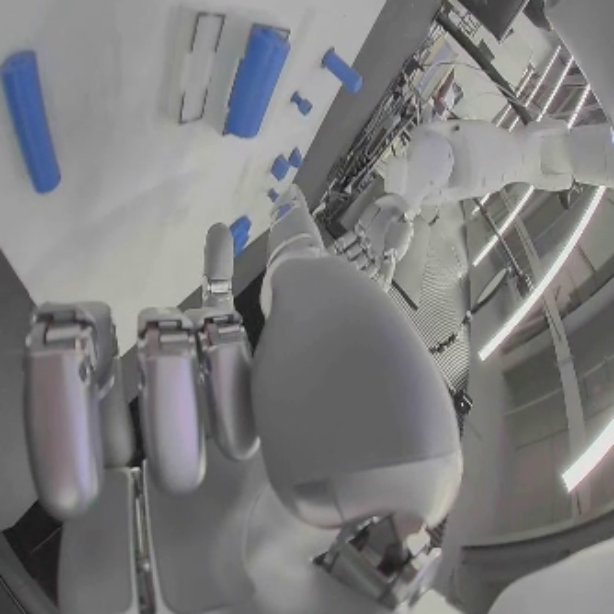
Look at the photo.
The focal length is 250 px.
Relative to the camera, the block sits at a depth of 5.3 inches.
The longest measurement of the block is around 2.5 inches.
